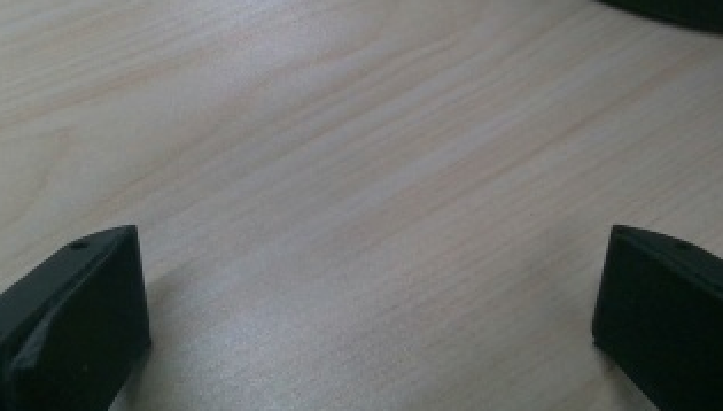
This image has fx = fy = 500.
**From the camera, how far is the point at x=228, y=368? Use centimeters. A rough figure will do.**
10 cm

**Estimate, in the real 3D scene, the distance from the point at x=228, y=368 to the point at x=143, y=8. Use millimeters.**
108 mm

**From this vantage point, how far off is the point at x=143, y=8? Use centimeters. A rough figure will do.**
14 cm

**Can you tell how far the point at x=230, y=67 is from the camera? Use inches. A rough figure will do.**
5 in

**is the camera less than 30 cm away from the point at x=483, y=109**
yes

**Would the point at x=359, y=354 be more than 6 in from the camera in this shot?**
no

